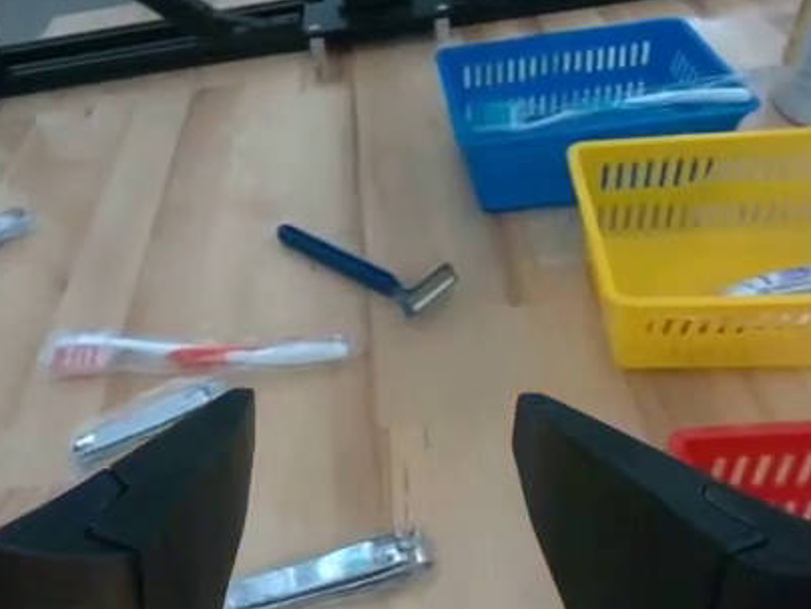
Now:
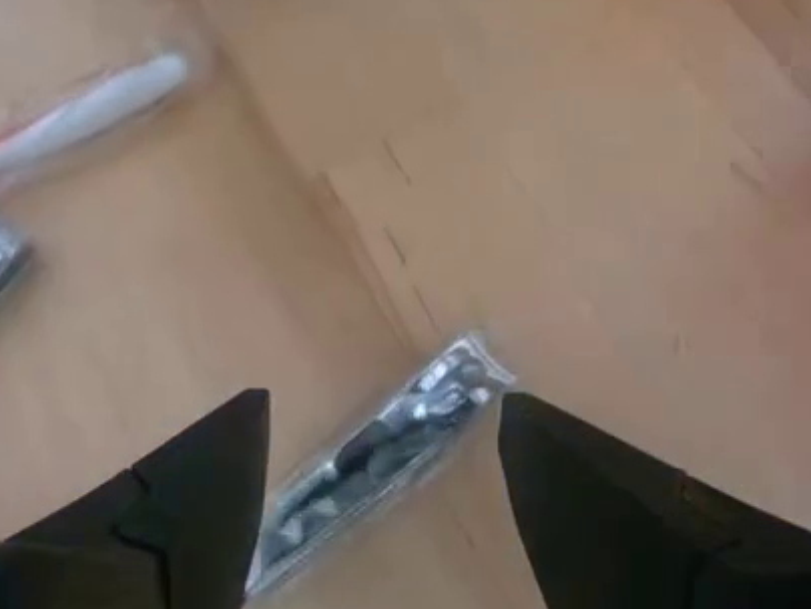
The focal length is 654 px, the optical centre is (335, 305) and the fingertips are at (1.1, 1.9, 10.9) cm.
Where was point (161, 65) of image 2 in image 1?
[335, 346]
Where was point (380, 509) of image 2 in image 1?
[329, 601]
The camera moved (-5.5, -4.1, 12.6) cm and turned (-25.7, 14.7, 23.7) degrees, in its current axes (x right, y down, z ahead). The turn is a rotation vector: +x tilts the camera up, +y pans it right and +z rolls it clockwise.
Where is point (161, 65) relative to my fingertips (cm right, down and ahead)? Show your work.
Same point in image 1: (335, 346)
Lens distortion: small
Corrected for the turn = (335, 346) rotated by (25.7, -14.7, -23.7) degrees = (112, 77)
Shift in x = 112 - 161 = -49 px
Pixels from centre = 112 - 335 = -223 px
Depth = (focal length * move right - pixels from centre * move ahead) / shift = (654 * (-5.5) - (-223) * 12.6) / (-49) = (-3597 - (-2809.8)) / (-49) = -787.2 / (-49) = 16.1 cm
Right of the camera = (x - centre x) * depth / focal length = (161 - 335) * 16.1 / 654 = -4.3 cm
Down from the camera = (y - centre y) * depth / focal length = (65 - 305) * 16.1 / 654 = -5.9 cm
Offset = (right, down, depth) - fingertips = (-4.3, -5.9, 16.1) - (1.1, 1.9, 10.9) = (-5.4, -7.8, 5.2) cm
Would closing now pinch that exact spot? no
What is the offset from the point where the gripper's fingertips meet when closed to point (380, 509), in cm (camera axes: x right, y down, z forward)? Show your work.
Same point in image 1: (329, 601)
Lens distortion: small
Corrected for the turn = (329, 601) rotated by (25.7, -14.7, -23.7) degrees = (222, 311)
Shift in y = 311 - 509 = -198 px
Pixels from centre = 311 - 305 = 6 px
Depth = (focal length * move down - pixels from centre * move ahead) / shift = (654 * (-4.1) - 6 * 12.6) / (-198) = (-2681.4 - 75.6) / (-198) = -2757 / (-198) = 13.9 cm
Right of the camera = (x - centre x) * depth / focal length = (380 - 335) * 13.9 / 654 = 1.0 cm
Down from the camera = (y - centre y) * depth / focal length = (509 - 305) * 13.9 / 654 = 4.3 cm
Offset = (right, down, depth) - fingertips = (1.0, 4.3, 13.9) - (1.1, 1.9, 10.9) = (-0.1, 2.4, 3.0) cm
Would closing now pinch that exact spot? no
